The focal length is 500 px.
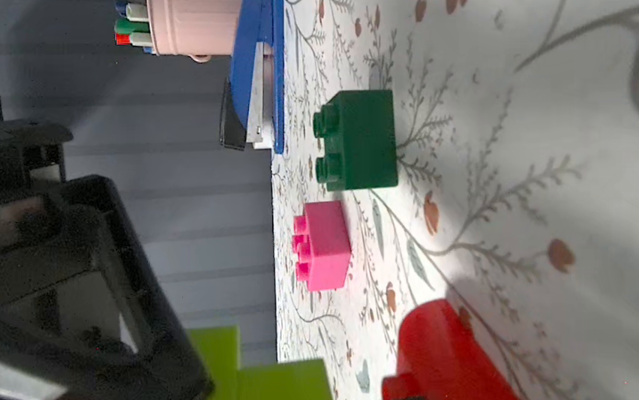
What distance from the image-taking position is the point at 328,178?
175mm

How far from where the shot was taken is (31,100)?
0.621m

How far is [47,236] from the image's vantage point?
0.491 ft

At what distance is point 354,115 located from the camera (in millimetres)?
170

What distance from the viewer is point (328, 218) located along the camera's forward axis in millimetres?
252

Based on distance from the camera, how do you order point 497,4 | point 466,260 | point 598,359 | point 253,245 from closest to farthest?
1. point 598,359
2. point 497,4
3. point 466,260
4. point 253,245

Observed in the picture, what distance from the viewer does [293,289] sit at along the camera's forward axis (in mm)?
474

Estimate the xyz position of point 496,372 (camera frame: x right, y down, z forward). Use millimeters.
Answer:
(39, 35, 109)

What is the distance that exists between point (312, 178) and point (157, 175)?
0.381 m

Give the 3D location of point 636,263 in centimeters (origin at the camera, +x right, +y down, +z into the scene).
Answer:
(4.6, 0.9, 7.0)

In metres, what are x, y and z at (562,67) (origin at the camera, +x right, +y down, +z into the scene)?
(0.042, -0.021, 0.082)

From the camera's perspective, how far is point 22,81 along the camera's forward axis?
2.015ft

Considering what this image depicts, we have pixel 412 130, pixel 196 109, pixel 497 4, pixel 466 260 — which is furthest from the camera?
pixel 196 109

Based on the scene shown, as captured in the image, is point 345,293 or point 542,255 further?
point 345,293

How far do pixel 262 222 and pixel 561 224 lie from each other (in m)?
0.626

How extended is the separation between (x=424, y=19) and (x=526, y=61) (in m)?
0.053

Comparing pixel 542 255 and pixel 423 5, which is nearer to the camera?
pixel 542 255

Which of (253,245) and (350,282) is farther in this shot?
(253,245)

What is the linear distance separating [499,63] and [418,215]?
60 millimetres

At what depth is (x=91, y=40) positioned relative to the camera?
2.011 feet

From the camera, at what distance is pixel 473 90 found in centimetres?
11.4

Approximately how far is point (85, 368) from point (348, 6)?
0.168m

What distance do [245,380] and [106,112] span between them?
1.949 ft
